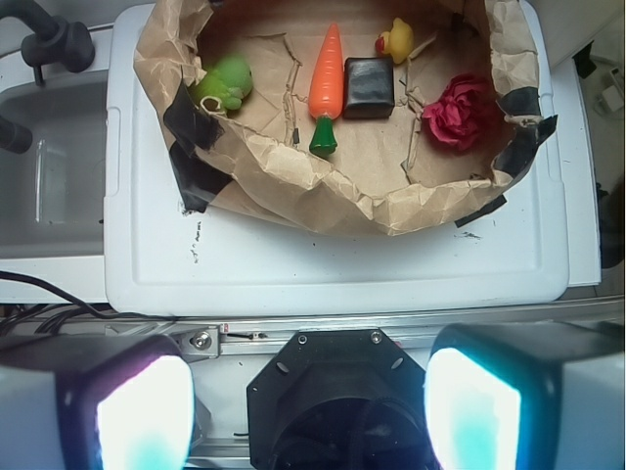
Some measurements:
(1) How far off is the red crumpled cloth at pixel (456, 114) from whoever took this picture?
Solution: 25.8 cm
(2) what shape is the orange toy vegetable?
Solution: long and tapered to a point
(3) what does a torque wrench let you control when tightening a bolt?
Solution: how much torque is applied
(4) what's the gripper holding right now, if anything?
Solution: It isn't holding anything.
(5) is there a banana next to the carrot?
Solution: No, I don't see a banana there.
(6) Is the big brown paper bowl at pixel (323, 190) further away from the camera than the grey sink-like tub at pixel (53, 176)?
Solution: no
